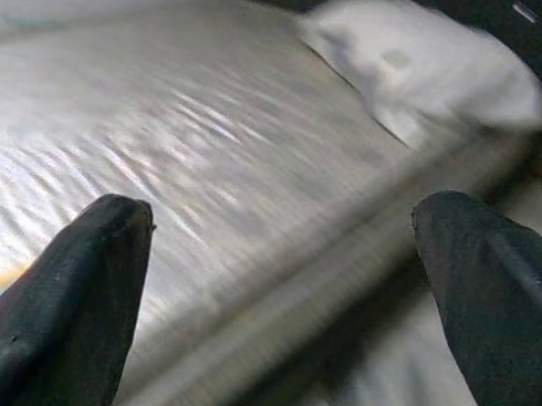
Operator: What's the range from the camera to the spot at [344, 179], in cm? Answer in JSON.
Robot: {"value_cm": 76.2}
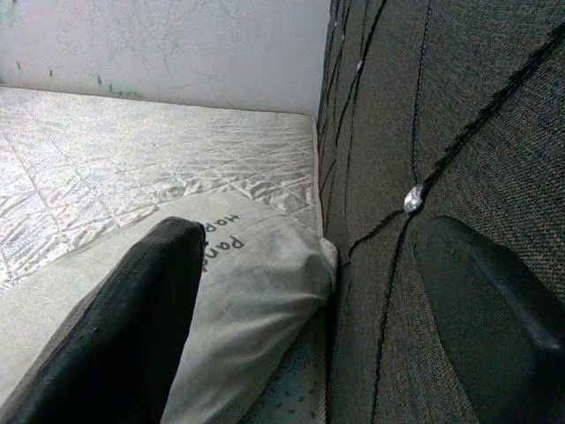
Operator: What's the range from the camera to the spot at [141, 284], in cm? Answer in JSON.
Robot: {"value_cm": 6.6}
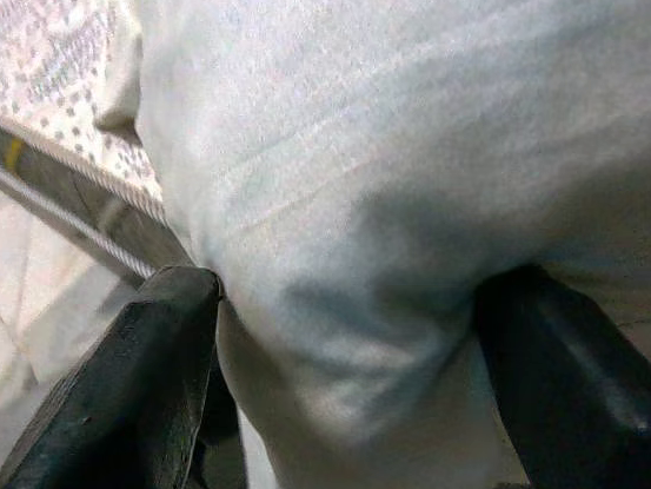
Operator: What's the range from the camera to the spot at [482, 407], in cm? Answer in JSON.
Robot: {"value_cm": 9.8}
